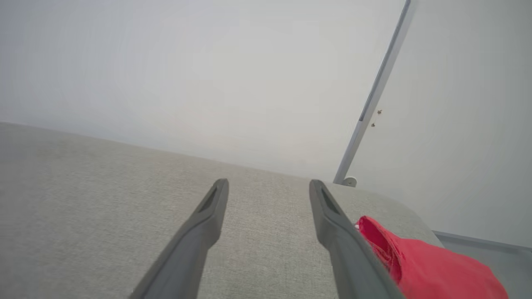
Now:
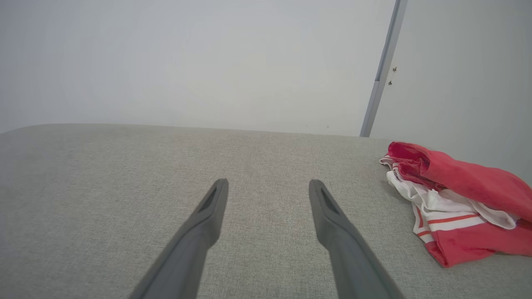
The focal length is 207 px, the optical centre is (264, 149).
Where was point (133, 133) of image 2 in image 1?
[71, 152]
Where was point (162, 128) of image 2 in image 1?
[108, 150]
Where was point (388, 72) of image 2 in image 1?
[373, 114]
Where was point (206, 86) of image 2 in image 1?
[175, 101]
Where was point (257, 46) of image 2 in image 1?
[237, 67]
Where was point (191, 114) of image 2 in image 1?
[155, 128]
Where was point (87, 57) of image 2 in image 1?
[41, 50]
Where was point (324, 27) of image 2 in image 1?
[311, 59]
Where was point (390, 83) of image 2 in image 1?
[373, 125]
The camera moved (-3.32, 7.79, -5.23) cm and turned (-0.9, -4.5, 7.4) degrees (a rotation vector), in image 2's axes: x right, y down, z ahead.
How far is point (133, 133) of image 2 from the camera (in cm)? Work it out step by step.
Match in image 1: (71, 152)
Lens distortion: too large to triangulate
Depth by eye ~ 43.7 cm
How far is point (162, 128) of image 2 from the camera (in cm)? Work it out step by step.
Match in image 1: (108, 150)
Lens distortion: small
Without the rotation = (108, 150) rotated by (0.9, 4.5, -7.4) degrees = (133, 165)
Disparity in y = 165 - 128 = 37 px
Pixels from centre = 165 - 149 = 16 px
Depth = (focal length * move down - pixels from centre * move ahead) / disparity = (207 * 7.79 - 16 * (-5.23)) / 37 = (1612.53 - (-83.68)) / 37 = 1696.21 / 37 = 45.8 cm
